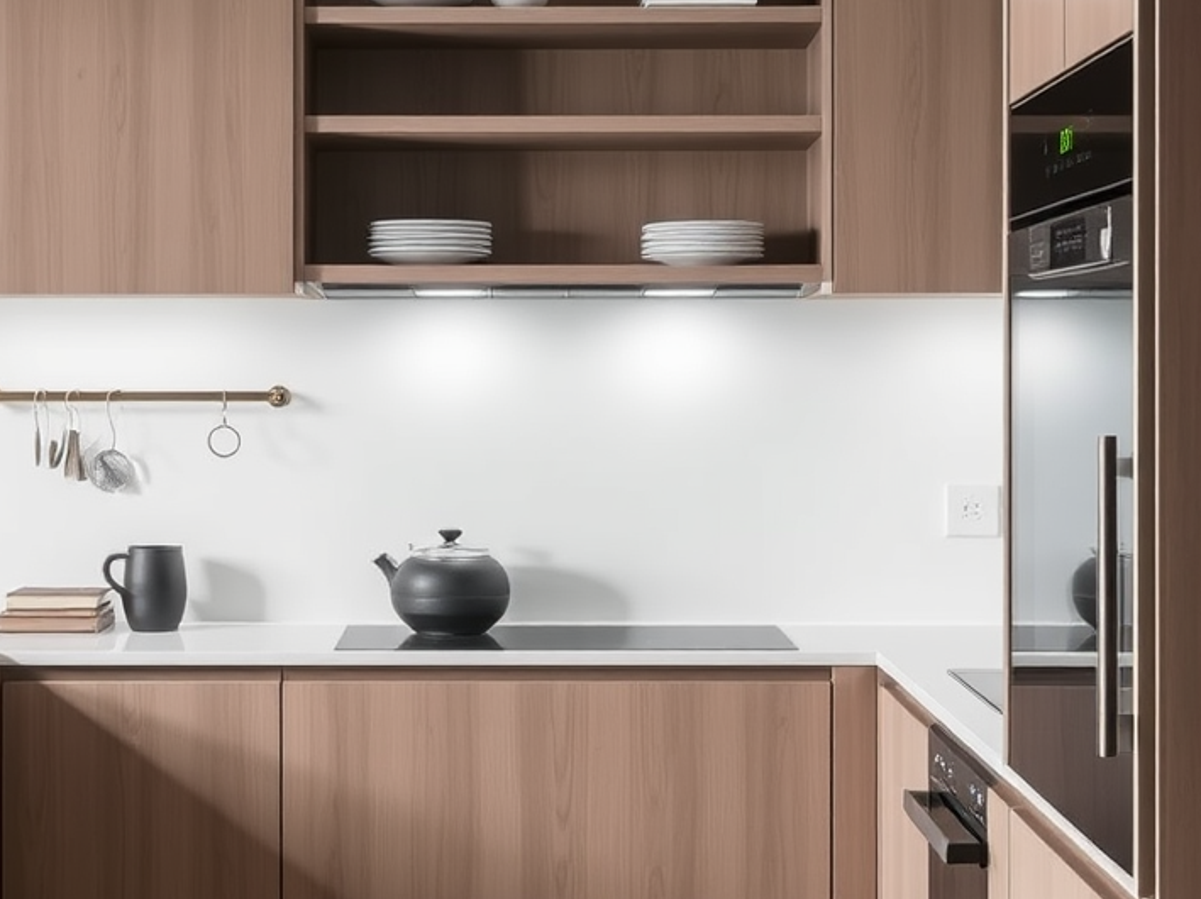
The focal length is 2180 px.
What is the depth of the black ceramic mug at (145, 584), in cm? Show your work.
Edges: (145, 544), (145, 634)
Physical span ≈ 15.7 cm
Span in pixels = 634 - 544 = 90 px
Distance = focal length × physical span / span in pixels = 2180 × 15.7 / 90 = 380.3 cm
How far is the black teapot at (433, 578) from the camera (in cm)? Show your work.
Edges: (394, 611), (504, 568)
Physical span ≈ 20.4 cm
Span in pixels = √((504 - 394)² + (611 - 568)²) = 118 px
Distance = focal length × physical span / span in pixels = 2180 × 20.4 / 118 = 376.9 cm
